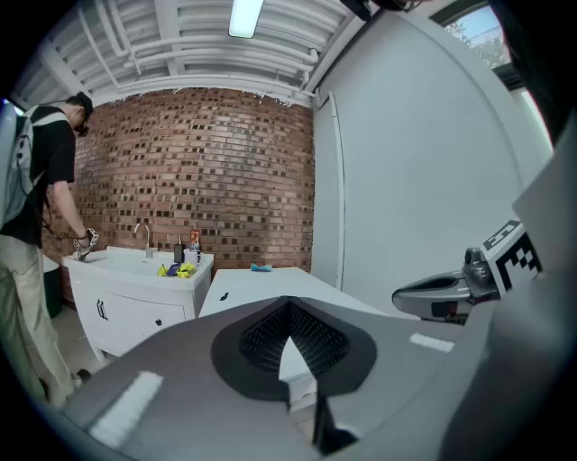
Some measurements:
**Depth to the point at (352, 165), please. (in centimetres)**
81.4

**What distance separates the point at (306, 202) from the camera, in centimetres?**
123.6

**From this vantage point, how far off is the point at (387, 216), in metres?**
0.591

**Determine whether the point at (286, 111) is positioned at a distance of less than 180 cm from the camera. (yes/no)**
Yes.

